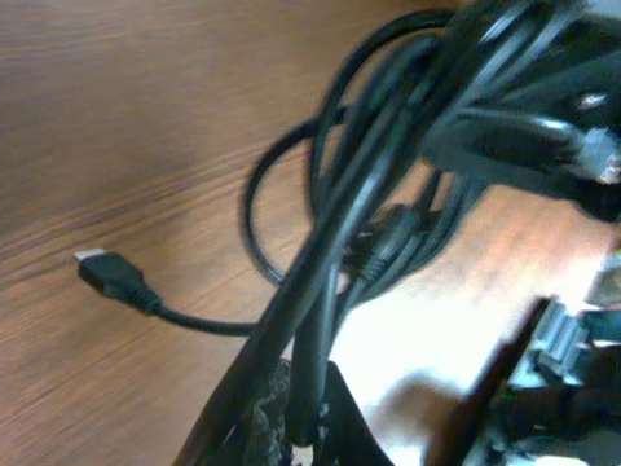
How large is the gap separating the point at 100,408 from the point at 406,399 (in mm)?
264

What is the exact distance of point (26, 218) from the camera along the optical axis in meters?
0.29

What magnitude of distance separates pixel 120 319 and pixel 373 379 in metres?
0.22

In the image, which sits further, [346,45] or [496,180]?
[346,45]

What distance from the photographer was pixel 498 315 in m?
0.51

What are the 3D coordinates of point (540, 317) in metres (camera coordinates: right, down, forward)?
(0.290, 0.107, 0.526)

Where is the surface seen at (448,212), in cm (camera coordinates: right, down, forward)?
(6.0, -0.9, 18.2)

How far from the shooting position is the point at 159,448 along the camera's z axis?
0.928 ft

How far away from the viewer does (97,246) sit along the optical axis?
31.2 cm

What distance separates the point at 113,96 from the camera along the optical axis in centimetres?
36.4

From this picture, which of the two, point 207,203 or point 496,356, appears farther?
point 496,356

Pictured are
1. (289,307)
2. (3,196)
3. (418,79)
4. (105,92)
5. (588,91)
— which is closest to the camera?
(289,307)

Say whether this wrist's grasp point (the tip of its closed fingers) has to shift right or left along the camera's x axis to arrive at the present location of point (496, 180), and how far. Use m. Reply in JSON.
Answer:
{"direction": "right", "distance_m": 0.075}

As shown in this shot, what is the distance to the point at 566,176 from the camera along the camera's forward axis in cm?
17.0

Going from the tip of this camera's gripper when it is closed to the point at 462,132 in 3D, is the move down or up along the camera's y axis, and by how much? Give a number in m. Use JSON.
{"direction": "up", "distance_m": 0.069}

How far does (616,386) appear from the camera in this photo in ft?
1.05

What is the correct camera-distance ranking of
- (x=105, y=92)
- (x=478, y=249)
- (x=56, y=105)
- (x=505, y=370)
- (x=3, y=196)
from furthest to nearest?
(x=478, y=249) → (x=505, y=370) → (x=105, y=92) → (x=56, y=105) → (x=3, y=196)

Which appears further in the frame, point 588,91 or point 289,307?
point 588,91

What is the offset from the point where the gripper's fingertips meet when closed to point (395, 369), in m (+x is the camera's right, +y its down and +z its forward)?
(0.082, 0.097, 0.308)

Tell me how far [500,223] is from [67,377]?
534 millimetres

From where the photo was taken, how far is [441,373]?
429 mm

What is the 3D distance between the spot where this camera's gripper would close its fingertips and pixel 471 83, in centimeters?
10.1

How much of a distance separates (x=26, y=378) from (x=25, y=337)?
2.6 centimetres

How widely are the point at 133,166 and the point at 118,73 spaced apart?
0.10 m

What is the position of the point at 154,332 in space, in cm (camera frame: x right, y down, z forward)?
(-11.5, 7.3, 30.9)

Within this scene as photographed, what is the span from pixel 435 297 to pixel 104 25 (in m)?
0.43

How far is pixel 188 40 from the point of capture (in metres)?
0.43
